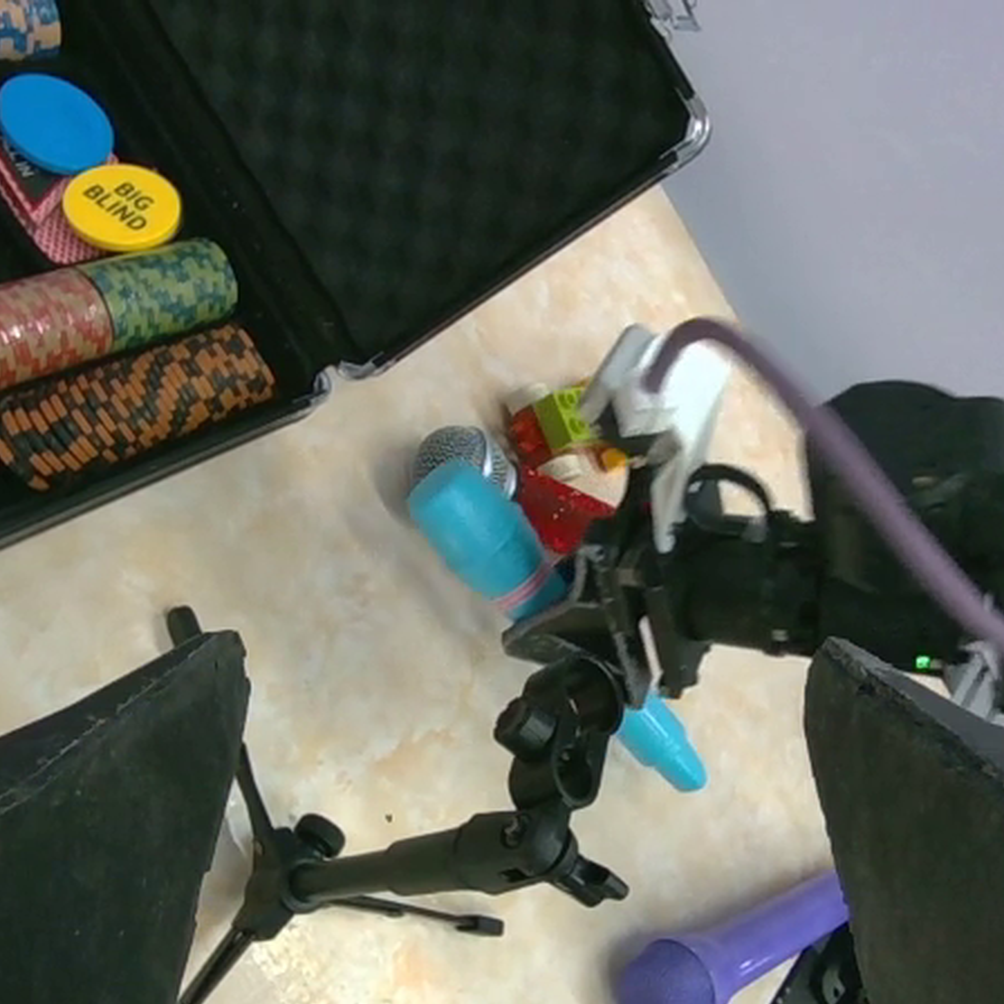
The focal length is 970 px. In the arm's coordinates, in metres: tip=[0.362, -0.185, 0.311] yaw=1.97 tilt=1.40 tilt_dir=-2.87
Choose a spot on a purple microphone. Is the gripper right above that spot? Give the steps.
Purple microphone: at (680, 980)
Where the gripper would land: (50, 888)
Error right in the picture ≈ 0.296 m
Error up in the picture ≈ -0.021 m
Picture right, in the arm's axes = (cos(yaw), sin(yaw)) = (cos(1.97), sin(1.97)) = (-0.389, 0.921)
Picture up, in the arm's axes = (-sin(yaw), cos(yaw)) = (-0.921, -0.389)
Move = error right · picture right + error up · picture up = 0.296 · (-0.389, 0.921) + (-0.021) · (-0.921, -0.389) = (-0.096, 0.281) m
Goal = tip + move = (0.362, -0.185) + (-0.096, 0.281) = (0.266, 0.096) m
Length of the move = √((-0.096)² + 0.281²) = 0.297 m
Lined up (within 0.02 m)? 0.297 ≥ 0.02, so no
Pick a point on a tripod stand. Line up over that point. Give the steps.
Tripod stand: at (509, 852)
Where the gripper would land: (50, 888)
Error right in the picture ≈ 0.081 m
Error up in the picture ≈ -0.003 m
Picture right, in the arm's axes = (cos(yaw), sin(yaw)) = (cos(1.97), sin(1.97)) = (-0.389, 0.921)
Picture up, in the arm's axes = (-sin(yaw), cos(yaw)) = (-0.921, -0.389)
Move = error right · picture right + error up · picture up = 0.081 · (-0.389, 0.921) + (-0.003) · (-0.921, -0.389) = (-0.029, 0.076) m
Goal = tip + move = (0.362, -0.185) + (-0.029, 0.076) = (0.333, -0.109) m
Length of the move = √((-0.029)² + 0.076²) = 0.081 m
Lined up to begin with (within 0.02 m)? 0.081 ≥ 0.02, so no
